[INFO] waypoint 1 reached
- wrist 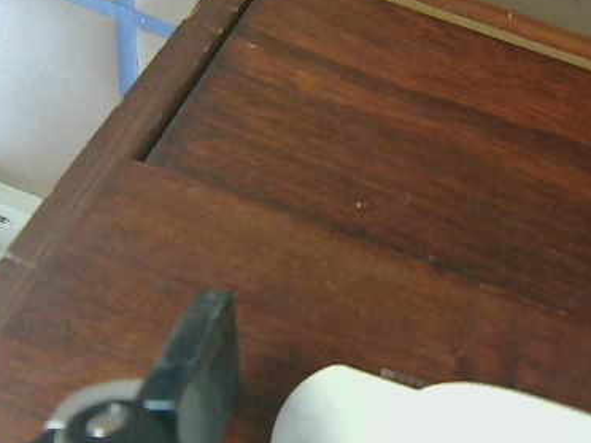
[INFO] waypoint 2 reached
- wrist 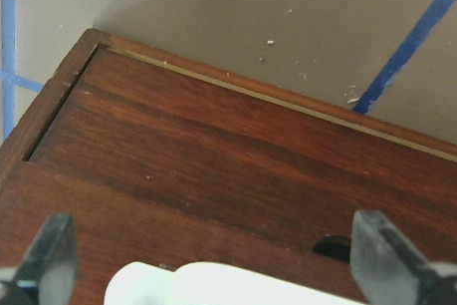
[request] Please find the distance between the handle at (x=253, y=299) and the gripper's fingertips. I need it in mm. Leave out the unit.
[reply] 39
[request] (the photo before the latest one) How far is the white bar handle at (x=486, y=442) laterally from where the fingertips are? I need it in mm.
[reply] right 7
